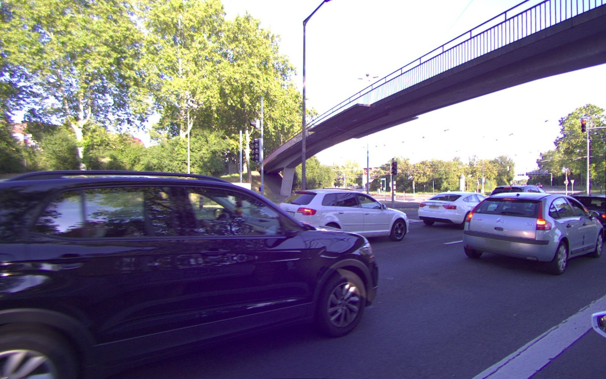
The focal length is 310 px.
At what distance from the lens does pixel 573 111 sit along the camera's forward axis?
63493 millimetres

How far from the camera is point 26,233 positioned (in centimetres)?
189

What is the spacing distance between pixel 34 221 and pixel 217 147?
3791 cm

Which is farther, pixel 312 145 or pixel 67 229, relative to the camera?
pixel 312 145

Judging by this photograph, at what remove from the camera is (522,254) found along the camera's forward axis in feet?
19.1

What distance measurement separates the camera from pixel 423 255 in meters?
7.30

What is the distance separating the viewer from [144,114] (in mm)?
40834

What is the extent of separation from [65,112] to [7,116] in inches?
233

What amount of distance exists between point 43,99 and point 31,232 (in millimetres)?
42794

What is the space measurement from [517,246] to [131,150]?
41.2 m

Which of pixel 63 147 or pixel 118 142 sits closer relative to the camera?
pixel 63 147

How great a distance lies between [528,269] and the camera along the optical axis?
6.24 metres

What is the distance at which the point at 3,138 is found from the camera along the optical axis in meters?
32.0

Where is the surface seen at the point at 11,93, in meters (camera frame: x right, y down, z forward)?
(-30.83, -9.92, 32.60)

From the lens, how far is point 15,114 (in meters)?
32.9

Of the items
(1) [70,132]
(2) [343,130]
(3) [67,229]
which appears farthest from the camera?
(1) [70,132]

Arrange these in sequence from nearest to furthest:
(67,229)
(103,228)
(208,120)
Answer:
(67,229)
(103,228)
(208,120)

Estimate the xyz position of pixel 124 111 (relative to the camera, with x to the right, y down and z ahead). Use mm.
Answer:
(-23801, -10199, 40912)

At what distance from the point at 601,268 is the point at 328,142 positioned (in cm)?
2592

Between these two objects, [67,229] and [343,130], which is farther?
[343,130]

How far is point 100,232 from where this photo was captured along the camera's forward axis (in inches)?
90.5

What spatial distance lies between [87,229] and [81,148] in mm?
37649

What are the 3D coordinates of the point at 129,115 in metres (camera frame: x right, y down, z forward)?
(-21.18, -8.88, 37.48)
